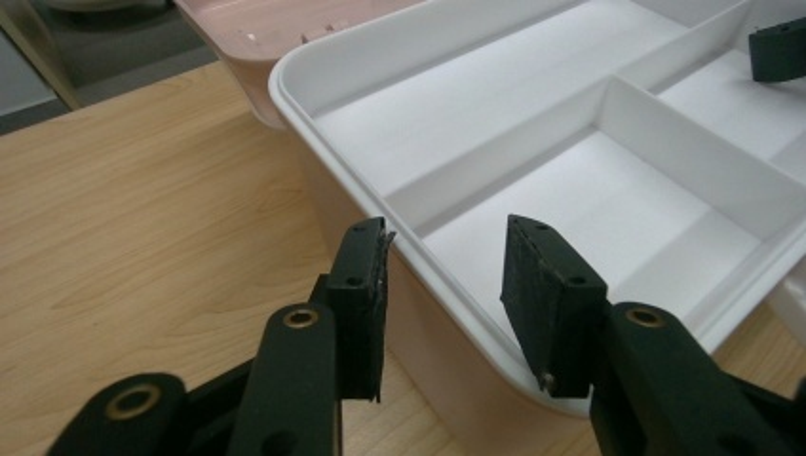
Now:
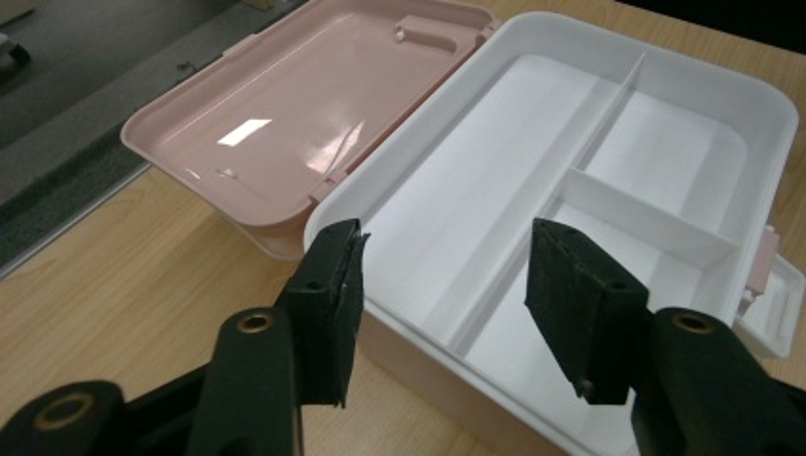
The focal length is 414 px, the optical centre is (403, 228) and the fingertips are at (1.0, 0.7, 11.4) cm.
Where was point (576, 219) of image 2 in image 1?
[607, 150]
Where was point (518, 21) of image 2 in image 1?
out of view
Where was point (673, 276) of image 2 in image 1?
[714, 241]
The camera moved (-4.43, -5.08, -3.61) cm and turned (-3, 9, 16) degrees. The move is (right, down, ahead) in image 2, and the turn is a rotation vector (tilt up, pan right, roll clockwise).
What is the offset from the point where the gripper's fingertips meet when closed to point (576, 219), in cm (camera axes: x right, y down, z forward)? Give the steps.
Same point in image 1: (607, 150)
Lens distortion: small
With the camera's turn undone = (607, 150) rotated by (3, -9, -16) degrees = (504, 90)
Disparity in y = 90 - 219 = -129 px
Pixels from centre = 90 - 228 = -138 px
Depth = (focal length * move down - pixels from centre * move ahead) / disparity = (414 * (-5.08) - (-138) * (-3.61)) / (-129) = (-2103.12 - 498.18) / (-129) = -2601.3 / (-129) = 20.2 cm
Right of the camera = (x - centre x) * depth / focal length = (576 - 403) * 20.2 / 414 = 8.4 cm
Down from the camera = (y - centre y) * depth / focal length = (219 - 228) * 20.2 / 414 = -0.4 cm
Offset = (right, down, depth) - fingertips = (8.4, -0.4, 20.2) - (1.0, 0.7, 11.4) = (7.4, -1.1, 8.8) cm
Between the fingers? no
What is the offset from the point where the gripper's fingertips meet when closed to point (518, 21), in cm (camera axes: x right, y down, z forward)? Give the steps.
Same point in image 1: out of view, so can't triangulate
Depth by eye ~ 25.0 cm
Right of the camera = (x - centre x) * depth / focal length = (518 - 403) * 25.0 / 414 = 6.9 cm
Down from the camera = (y - centre y) * depth / focal length = (21 - 228) * 25.0 / 414 = -12.5 cm
Offset = (right, down, depth) - fingertips = (6.9, -12.5, 25.0) - (1.0, 0.7, 11.4) = (5.9, -13.2, 13.6) cm
Between the fingers? no
